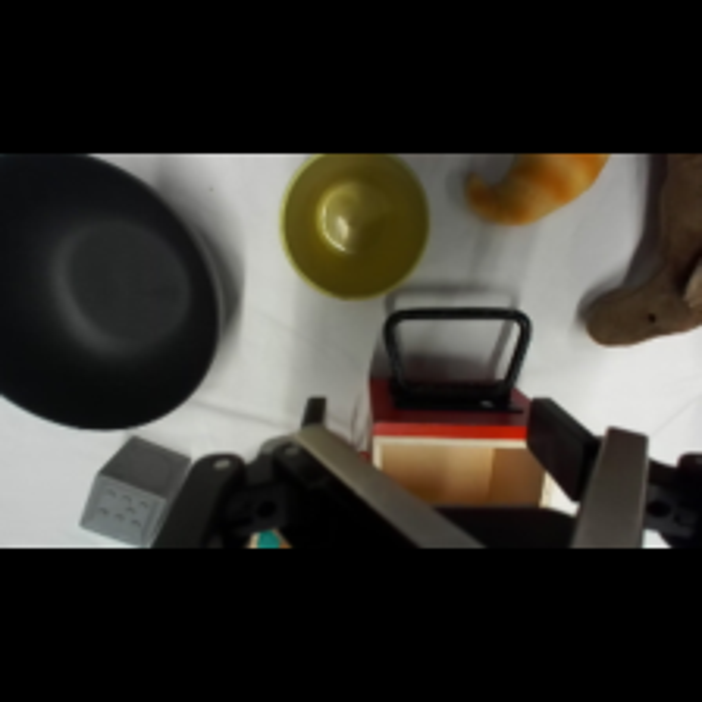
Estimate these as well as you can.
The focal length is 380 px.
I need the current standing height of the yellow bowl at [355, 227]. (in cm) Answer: about 7.0 centimetres
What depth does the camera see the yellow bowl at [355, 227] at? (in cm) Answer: about 27.4 centimetres
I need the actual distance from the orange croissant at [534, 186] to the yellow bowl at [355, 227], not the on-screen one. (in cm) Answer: about 12.0 centimetres
